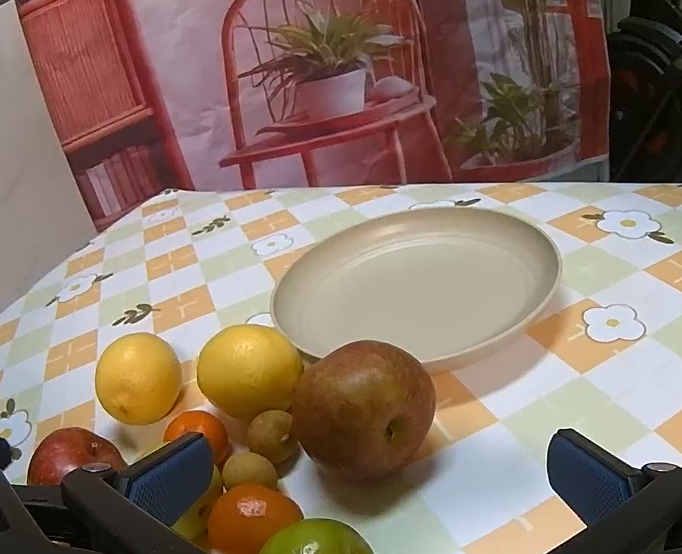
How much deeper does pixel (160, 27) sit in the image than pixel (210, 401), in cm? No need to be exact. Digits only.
54

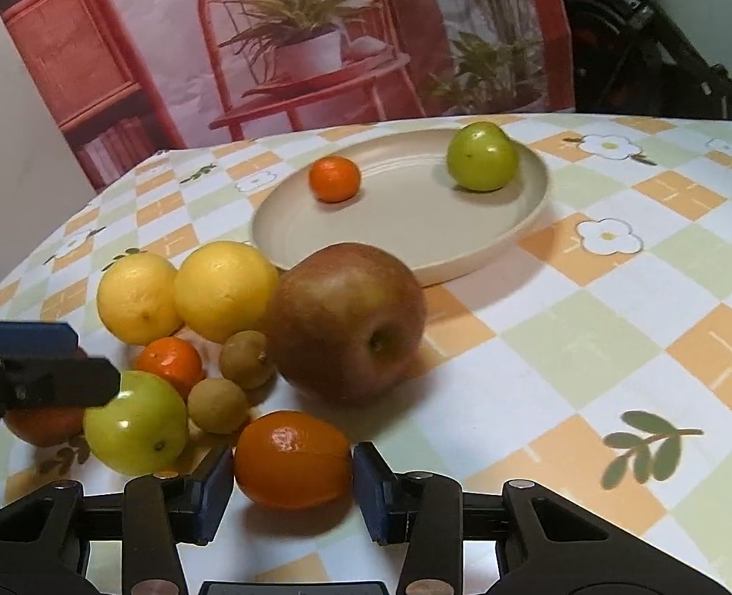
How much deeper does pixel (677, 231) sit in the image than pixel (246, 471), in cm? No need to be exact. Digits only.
11

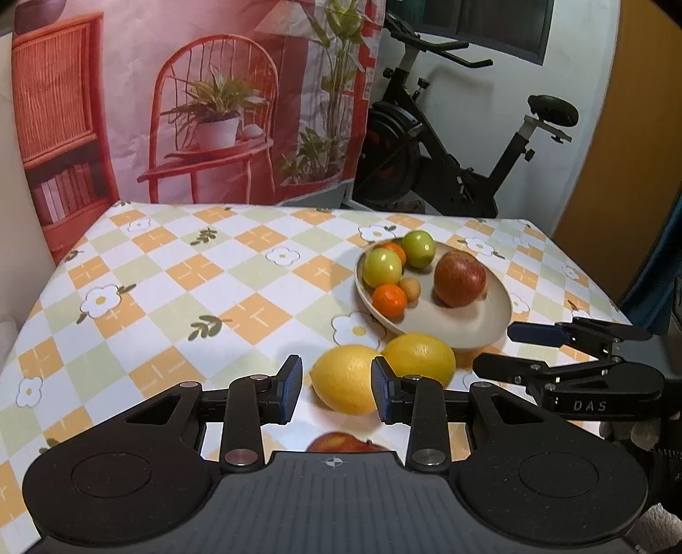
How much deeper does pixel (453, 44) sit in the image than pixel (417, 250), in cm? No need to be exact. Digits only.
39

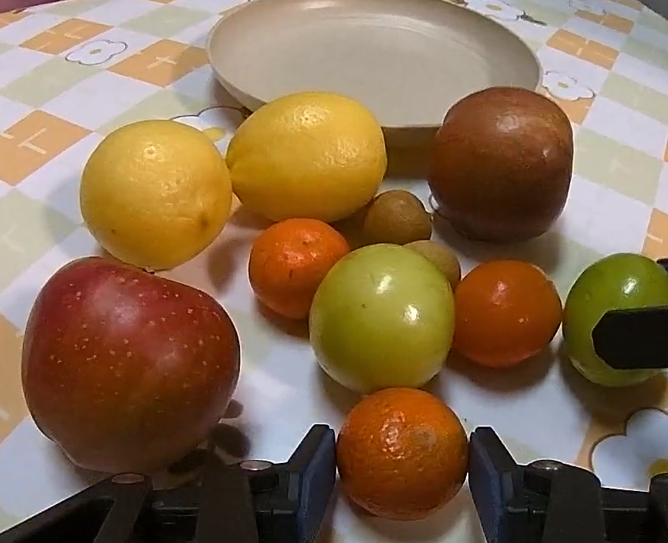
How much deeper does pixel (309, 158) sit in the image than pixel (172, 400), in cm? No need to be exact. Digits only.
8

